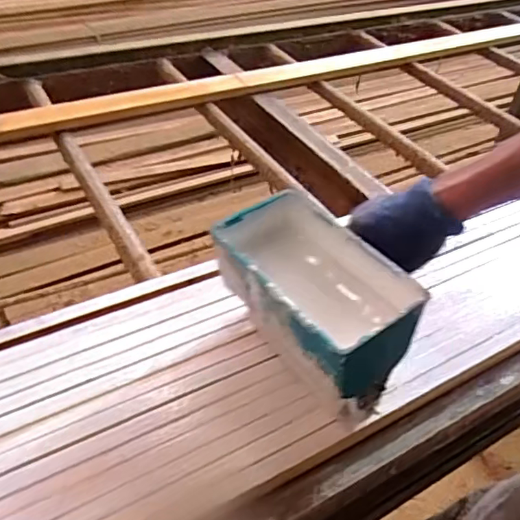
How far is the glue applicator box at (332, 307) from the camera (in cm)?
48.7
